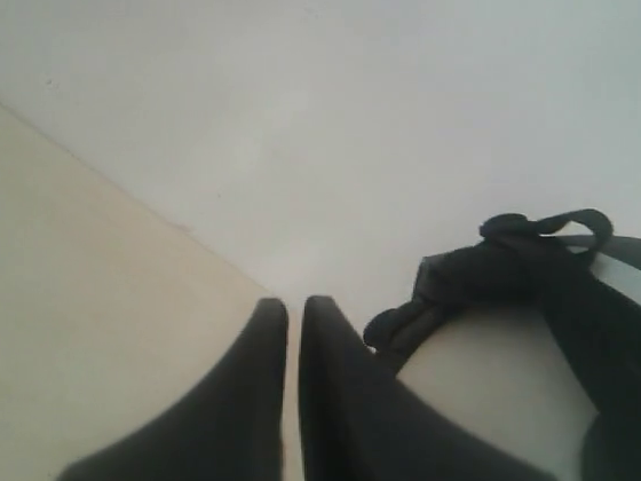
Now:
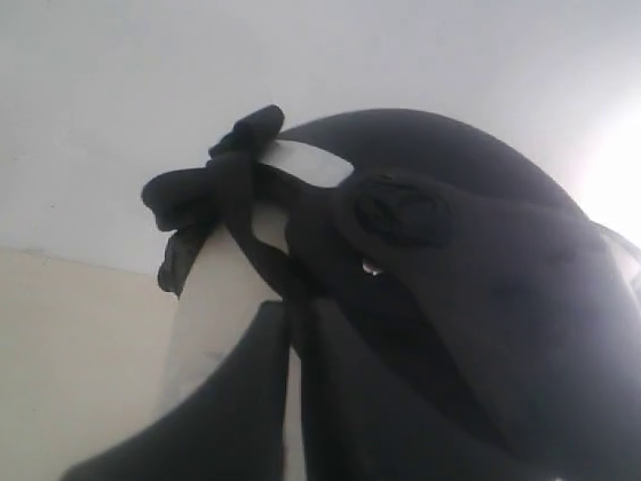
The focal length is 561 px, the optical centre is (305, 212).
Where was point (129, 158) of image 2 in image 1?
[305, 173]
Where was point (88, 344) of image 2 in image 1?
[203, 333]
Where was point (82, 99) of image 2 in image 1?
[293, 106]
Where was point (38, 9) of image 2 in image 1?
[296, 14]
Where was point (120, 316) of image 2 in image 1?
[233, 316]
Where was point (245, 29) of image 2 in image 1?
[467, 90]
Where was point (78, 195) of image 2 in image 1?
[245, 190]
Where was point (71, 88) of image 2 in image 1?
[288, 93]
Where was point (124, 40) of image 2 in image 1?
[354, 65]
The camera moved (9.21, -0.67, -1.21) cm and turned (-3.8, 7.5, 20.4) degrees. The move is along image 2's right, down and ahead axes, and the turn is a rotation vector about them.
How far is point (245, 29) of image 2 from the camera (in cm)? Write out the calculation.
Same point in image 1: (467, 90)
Lens distortion: small
Corrected for the turn = (467, 90) rotated by (3.8, -7.5, -20.4) degrees = (335, 18)
Parallax in x = 335 - 245 = 90 px
Pixels from centre = 335 - 305 = 30 px
Depth = (focal length * move right - pixels from centre * move ahead) / parallax = (561 * 9.21 - 30 * (-1.21)) / 90 = (5166.81 - (-36.3)) / 90 = 5203.11 / 90 = 57.8 cm
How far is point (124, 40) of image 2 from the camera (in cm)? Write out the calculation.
Same point in image 1: (354, 65)
Lens distortion: small
Corrected for the turn = (354, 65) rotated by (3.8, -7.5, -20.4) degrees = (220, 30)
Parallax in x = 220 - 124 = 96 px
Pixels from centre = 220 - 305 = -85 px
Depth = (focal length * move right - pixels from centre * move ahead) / parallax = (561 * 9.21 - (-85) * (-1.21)) / 96 = (5166.81 - 102.85) / 96 = 5063.96 / 96 = 52.7 cm
